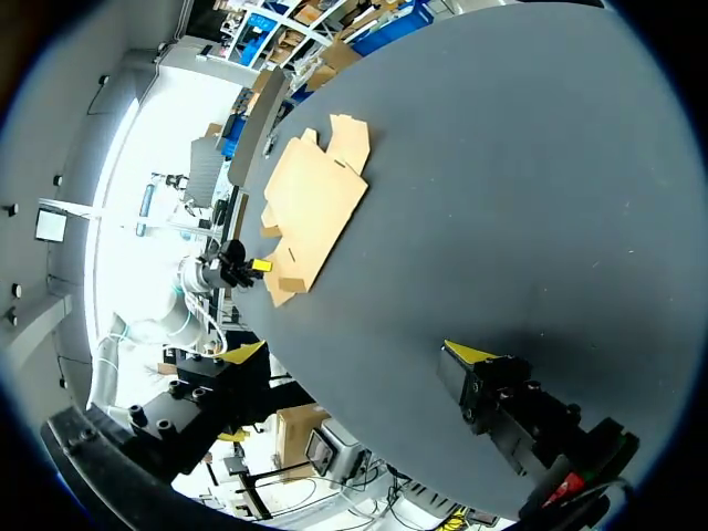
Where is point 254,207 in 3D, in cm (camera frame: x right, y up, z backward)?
(-33.6, 19.3, -70.5)

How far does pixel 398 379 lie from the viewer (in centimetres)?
22.1

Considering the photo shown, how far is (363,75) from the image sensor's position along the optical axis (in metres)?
0.369

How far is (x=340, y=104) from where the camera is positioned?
0.411 metres

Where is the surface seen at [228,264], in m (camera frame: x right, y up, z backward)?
(-0.294, 0.002, -0.480)

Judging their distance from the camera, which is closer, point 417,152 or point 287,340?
point 417,152

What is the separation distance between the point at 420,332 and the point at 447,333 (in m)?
0.029

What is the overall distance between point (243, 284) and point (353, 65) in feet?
1.976

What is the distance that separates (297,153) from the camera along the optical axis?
0.504 metres

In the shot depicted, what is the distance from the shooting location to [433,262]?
216 millimetres

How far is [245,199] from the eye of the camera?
1417 millimetres

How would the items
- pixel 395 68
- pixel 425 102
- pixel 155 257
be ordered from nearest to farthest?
1. pixel 425 102
2. pixel 395 68
3. pixel 155 257

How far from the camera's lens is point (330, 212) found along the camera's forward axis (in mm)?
359

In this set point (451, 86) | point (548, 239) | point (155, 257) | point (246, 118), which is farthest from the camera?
point (155, 257)

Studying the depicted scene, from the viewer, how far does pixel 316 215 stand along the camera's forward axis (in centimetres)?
38.9

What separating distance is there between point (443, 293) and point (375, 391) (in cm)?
13.7

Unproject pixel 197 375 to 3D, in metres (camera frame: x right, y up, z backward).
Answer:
(-0.058, -0.040, -0.064)

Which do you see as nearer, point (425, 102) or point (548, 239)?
point (548, 239)

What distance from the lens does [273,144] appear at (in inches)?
28.12

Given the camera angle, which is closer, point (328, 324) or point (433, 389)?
point (433, 389)

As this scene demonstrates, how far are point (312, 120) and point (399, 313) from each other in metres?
0.521

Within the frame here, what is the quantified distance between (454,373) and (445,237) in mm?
147

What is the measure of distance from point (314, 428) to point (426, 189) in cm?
119.6
